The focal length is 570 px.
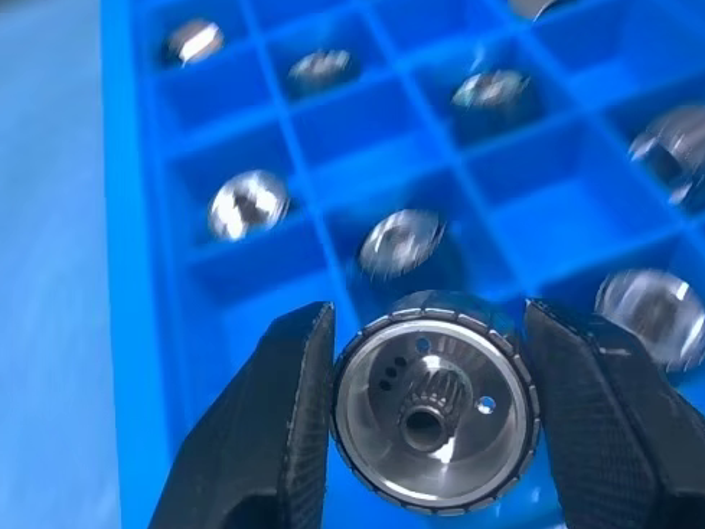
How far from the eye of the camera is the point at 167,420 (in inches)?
5.67

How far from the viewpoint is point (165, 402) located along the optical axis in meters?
0.15

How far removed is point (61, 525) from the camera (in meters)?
0.20

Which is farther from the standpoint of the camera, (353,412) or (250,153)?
(250,153)

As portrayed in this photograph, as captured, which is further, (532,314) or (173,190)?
(173,190)

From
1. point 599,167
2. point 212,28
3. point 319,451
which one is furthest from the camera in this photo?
point 212,28

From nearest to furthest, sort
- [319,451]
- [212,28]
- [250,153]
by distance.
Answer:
1. [319,451]
2. [250,153]
3. [212,28]

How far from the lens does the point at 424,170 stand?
0.638 ft

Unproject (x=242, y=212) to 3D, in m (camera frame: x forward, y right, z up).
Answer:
(0.209, -0.041, 0.019)

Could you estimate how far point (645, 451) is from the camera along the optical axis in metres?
0.06

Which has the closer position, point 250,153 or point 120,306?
point 120,306

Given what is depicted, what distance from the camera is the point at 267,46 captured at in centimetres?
24.7

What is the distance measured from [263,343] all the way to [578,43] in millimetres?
204

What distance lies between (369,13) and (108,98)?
11.6cm

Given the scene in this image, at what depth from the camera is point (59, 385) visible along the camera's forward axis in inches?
9.04

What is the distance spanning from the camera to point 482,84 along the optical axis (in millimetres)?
217

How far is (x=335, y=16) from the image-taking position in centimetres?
24.8

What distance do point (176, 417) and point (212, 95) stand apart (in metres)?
0.16

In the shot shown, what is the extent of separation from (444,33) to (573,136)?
0.320ft

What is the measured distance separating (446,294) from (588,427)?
0.04m

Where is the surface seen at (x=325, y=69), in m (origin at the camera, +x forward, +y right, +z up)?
(0.243, -0.012, 0.084)

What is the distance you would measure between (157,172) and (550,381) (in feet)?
0.56

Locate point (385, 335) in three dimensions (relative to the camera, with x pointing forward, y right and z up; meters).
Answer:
(0.101, 0.006, -0.013)
